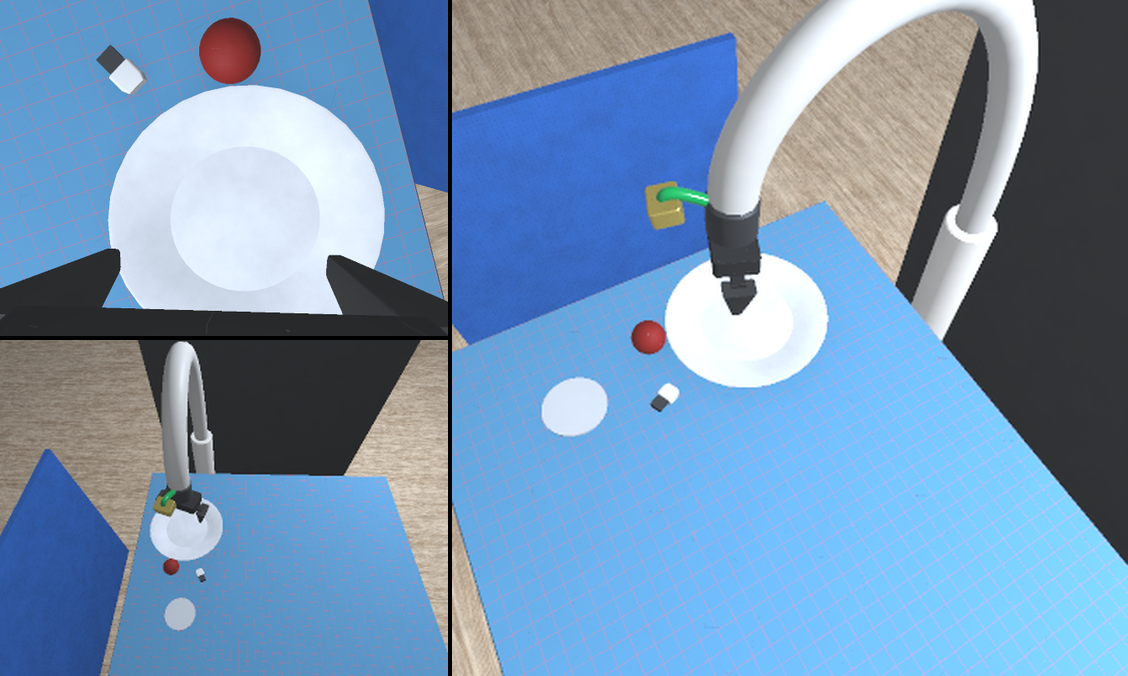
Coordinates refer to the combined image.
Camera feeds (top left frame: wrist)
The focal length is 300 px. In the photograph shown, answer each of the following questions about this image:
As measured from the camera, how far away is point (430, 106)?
0.728 metres

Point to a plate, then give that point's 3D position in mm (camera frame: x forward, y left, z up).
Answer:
(244, 204), at (274, -19, -34)

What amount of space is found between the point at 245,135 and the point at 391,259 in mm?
185

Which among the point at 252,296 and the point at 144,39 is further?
the point at 252,296

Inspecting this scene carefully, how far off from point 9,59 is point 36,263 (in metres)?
0.189

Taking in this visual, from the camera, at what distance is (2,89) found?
263 mm

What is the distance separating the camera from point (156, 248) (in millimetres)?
274

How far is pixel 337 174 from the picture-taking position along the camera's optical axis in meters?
0.263

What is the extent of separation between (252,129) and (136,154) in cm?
10.3

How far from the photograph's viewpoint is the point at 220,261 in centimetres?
28.1

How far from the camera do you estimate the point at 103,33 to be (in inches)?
10.13

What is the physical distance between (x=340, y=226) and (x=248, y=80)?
0.157 metres

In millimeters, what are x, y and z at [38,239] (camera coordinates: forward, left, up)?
(282, 177, -68)

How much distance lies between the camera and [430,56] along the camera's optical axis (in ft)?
2.228

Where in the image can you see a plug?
(122,71)

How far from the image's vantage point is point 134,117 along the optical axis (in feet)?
0.876

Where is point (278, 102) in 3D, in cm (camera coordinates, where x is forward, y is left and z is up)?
(24.8, -4.6, 5.5)

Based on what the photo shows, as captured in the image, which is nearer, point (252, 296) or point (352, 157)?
point (352, 157)

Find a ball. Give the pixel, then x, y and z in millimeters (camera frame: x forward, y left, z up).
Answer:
(229,50), at (213, -4, 85)
